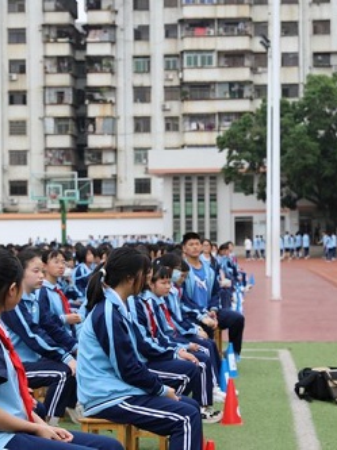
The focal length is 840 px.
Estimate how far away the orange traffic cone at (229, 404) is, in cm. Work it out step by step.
Endpoints: (233, 378), (225, 425)
Real span ~ 36.9 cm
Span in the image = sqrt((233 - 225)**2 + (425 - 378)**2) = 48 px
Depth = focal length * real span / span in the image = 840 * 36.9 / 48 = 645.8 cm
